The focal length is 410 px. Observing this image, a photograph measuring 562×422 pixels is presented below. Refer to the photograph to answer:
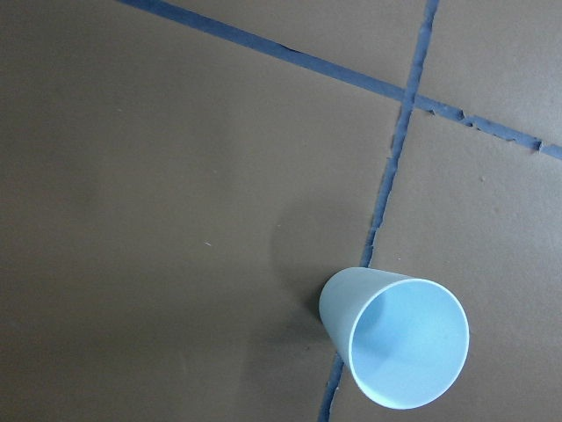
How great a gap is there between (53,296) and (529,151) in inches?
14.84

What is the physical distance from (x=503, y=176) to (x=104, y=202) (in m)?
0.306

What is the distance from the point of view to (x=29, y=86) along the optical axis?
0.254m

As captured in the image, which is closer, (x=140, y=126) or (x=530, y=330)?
(x=140, y=126)

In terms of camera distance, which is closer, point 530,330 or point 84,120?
point 84,120

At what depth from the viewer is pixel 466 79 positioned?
0.320 m

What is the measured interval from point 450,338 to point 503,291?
0.124m

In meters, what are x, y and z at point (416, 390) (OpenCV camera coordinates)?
(0.082, 0.107, 0.247)

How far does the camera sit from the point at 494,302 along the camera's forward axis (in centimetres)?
34.3

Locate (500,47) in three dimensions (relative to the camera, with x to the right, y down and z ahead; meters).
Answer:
(0.174, -0.132, 0.324)

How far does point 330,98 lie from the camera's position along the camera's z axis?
29.7 cm

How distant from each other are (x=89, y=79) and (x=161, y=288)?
0.145 metres

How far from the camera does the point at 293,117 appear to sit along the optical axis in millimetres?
293

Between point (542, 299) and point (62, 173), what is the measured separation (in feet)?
1.282

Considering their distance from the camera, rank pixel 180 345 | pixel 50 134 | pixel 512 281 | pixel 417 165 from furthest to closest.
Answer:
1. pixel 512 281
2. pixel 417 165
3. pixel 180 345
4. pixel 50 134

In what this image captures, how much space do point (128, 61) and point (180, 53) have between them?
34 millimetres

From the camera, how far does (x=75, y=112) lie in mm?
262

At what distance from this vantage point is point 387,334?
0.296 metres

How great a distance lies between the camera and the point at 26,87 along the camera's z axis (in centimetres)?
25.4

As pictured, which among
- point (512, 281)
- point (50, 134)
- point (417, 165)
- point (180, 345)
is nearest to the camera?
point (50, 134)

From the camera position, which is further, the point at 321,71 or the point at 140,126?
the point at 321,71

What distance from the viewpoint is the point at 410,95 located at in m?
0.311

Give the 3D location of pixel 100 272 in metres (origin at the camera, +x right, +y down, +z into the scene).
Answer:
(-0.121, 0.039, 0.272)
